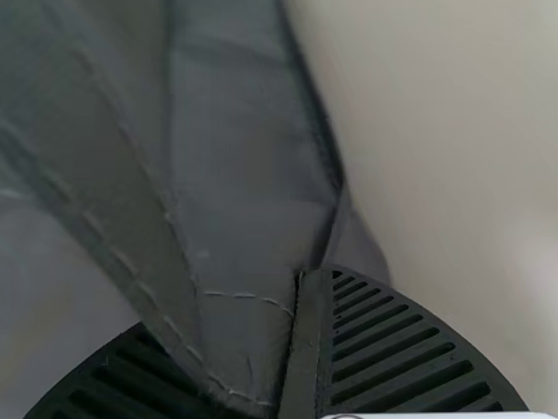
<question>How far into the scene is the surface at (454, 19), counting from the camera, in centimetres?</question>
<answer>25.3</answer>
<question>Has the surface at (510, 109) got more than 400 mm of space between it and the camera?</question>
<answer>No.</answer>
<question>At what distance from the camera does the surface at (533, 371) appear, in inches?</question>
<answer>6.5</answer>
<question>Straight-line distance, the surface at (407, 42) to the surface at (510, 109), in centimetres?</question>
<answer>8.2</answer>
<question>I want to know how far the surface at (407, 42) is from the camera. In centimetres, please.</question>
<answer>27.3</answer>
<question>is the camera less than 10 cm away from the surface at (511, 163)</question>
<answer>No.</answer>
